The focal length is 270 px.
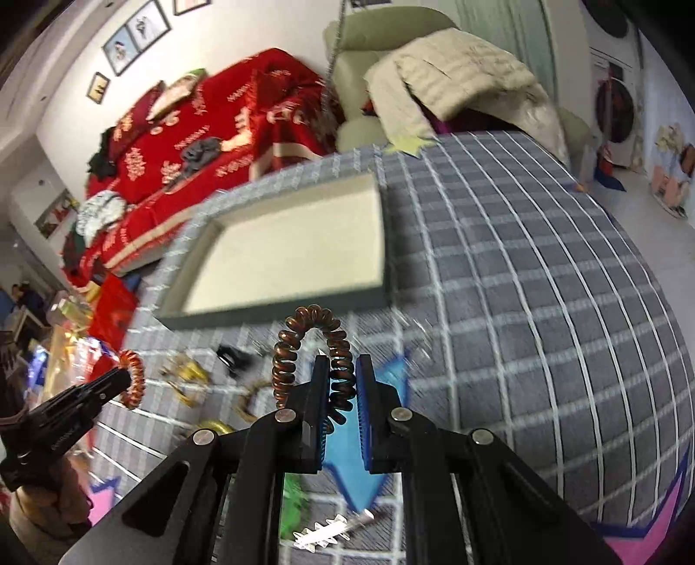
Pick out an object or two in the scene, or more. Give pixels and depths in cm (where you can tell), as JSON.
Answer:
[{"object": "black clip", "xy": [233, 359], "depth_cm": 23.7}, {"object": "brown spiral hair tie", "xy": [311, 357]}]

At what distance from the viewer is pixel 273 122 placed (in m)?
0.814

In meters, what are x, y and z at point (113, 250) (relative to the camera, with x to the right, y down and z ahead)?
(-1.578, -0.322, 1.343)

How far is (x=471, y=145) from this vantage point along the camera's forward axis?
380mm

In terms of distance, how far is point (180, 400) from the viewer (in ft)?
0.777

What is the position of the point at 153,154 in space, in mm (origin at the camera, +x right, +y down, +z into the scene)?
(-1377, -1055, 1409)

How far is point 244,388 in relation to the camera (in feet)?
0.739

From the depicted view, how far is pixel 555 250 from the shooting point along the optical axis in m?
0.208

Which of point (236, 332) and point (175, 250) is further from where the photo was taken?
point (175, 250)

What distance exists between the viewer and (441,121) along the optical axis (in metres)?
0.533

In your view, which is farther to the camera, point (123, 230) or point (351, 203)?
point (123, 230)

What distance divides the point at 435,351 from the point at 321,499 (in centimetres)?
14.1

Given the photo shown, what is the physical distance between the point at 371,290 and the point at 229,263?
0.231m

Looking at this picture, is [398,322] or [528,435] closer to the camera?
[528,435]

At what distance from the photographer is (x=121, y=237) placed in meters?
1.297

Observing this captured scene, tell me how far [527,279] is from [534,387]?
103mm

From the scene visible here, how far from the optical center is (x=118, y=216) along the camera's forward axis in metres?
1.504

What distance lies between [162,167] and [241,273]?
1863 mm
